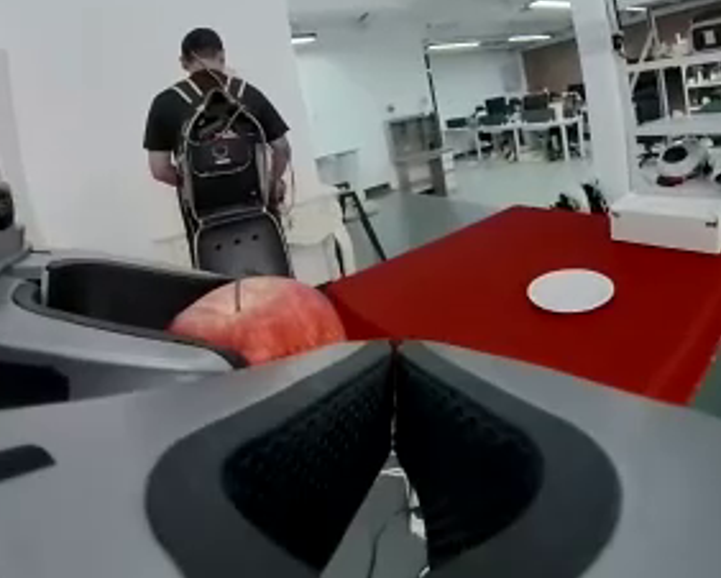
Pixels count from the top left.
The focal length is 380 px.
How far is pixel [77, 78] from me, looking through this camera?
1.49 metres
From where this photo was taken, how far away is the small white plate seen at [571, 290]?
0.66 metres
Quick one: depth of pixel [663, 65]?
1.61 metres
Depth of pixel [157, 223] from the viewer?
1.87 metres
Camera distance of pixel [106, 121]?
1.60 metres
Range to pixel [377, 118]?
5.03 metres
